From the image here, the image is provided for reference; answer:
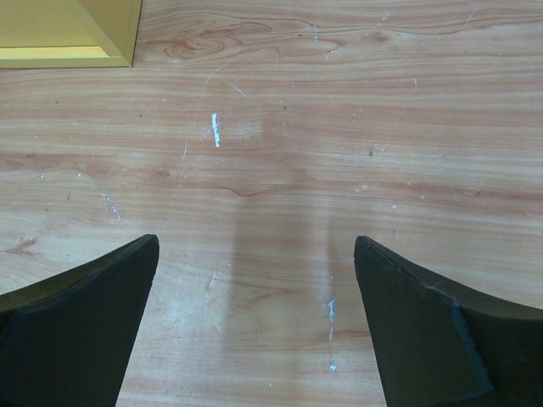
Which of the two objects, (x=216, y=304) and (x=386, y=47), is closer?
(x=216, y=304)

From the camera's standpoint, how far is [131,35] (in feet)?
0.81

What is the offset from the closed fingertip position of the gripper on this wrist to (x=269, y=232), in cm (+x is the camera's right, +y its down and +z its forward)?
(0.7, 0.1, 6.6)

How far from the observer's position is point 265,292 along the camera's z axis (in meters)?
0.21

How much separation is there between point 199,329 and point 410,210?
152 millimetres

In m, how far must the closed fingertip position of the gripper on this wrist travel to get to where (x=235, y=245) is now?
0.07

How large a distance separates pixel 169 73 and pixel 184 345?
19.3 cm

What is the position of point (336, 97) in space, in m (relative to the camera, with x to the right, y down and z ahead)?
(0.047, -0.072, 0.230)

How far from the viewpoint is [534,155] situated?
20.8 cm

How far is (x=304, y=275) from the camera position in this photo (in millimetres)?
207

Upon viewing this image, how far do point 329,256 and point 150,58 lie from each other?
199mm

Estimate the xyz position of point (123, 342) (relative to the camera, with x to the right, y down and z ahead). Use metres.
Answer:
(-0.052, 0.050, 0.116)

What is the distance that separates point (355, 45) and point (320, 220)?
130mm

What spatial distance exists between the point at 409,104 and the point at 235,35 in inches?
5.41

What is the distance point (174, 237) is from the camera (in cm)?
22.0

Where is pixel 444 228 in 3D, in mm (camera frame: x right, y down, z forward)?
(109, 17, 204)

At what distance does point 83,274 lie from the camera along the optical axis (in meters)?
0.10

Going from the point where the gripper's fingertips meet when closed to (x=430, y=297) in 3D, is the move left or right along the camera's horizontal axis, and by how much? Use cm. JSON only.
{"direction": "right", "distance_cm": 4.7}

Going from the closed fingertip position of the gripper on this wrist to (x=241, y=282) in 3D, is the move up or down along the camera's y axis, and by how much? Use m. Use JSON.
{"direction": "down", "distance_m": 0.032}

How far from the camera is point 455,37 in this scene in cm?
23.1

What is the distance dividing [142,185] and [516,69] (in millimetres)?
268

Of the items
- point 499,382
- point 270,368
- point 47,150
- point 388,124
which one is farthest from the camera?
point 47,150

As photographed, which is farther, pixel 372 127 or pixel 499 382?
pixel 372 127

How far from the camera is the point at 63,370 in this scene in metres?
0.08

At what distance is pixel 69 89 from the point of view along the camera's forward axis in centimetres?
25.3

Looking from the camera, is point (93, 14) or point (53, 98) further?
point (53, 98)

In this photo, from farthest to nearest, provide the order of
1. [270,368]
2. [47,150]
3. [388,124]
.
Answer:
[47,150] → [388,124] → [270,368]
